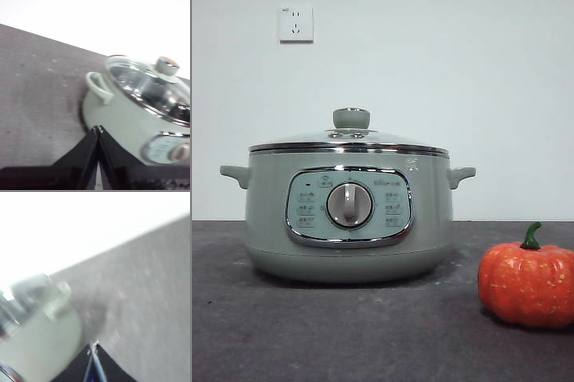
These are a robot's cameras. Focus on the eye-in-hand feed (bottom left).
In this image, the blurred pot located at (17, 337) sits on the gripper's left.
The blurred pot located at (17, 337) has a depth from the camera of 31.7 cm.
